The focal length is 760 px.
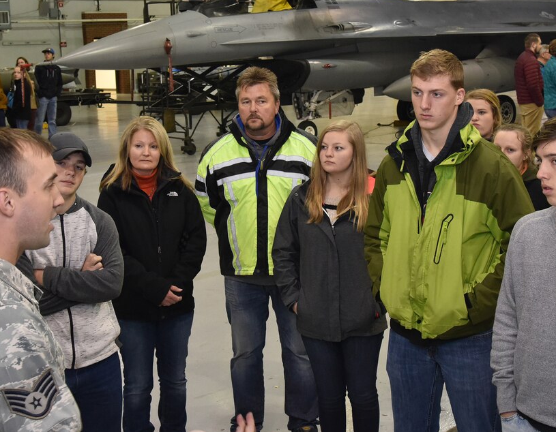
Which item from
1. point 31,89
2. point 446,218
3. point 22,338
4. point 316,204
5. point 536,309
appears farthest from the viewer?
point 31,89

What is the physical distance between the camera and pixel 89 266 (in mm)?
3191

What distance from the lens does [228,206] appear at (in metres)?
4.00

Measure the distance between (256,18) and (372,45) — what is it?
2.17 metres

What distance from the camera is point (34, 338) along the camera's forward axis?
5.31 feet

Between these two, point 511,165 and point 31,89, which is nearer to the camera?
point 511,165

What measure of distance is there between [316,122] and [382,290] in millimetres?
15318

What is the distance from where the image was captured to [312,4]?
12170 mm

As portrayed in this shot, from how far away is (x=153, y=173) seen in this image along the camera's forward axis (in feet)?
12.3

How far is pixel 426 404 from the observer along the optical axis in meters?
3.01

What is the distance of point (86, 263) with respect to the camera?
3.19 metres

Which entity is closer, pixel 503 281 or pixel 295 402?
pixel 503 281

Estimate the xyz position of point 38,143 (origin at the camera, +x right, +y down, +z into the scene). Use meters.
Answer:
(-0.58, -0.18, 1.86)

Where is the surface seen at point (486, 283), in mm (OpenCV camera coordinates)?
(770, 248, 2824)

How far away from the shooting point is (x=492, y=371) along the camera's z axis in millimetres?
2897

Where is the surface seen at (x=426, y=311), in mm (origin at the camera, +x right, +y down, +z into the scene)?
(552, 355, 2854)

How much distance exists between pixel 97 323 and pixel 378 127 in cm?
1400

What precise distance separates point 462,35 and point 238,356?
10992mm

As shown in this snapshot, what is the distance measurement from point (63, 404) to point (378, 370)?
11.2 feet

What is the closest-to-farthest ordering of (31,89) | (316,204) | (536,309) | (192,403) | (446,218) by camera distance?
(536,309)
(446,218)
(316,204)
(192,403)
(31,89)

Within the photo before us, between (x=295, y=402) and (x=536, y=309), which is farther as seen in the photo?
(x=295, y=402)

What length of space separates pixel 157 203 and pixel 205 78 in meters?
9.65

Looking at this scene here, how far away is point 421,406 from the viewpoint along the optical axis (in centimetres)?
301
